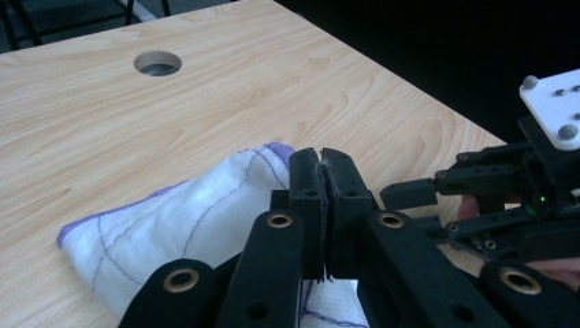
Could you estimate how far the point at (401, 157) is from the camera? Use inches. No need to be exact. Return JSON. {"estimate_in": 12}
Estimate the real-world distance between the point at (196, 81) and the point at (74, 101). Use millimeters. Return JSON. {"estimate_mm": 114}
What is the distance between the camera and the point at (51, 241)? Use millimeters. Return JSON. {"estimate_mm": 193}
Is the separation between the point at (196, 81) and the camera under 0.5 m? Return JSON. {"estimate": true}
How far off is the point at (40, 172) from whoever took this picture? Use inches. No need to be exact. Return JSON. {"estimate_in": 9}
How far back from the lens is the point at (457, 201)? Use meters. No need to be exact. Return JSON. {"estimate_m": 0.28}
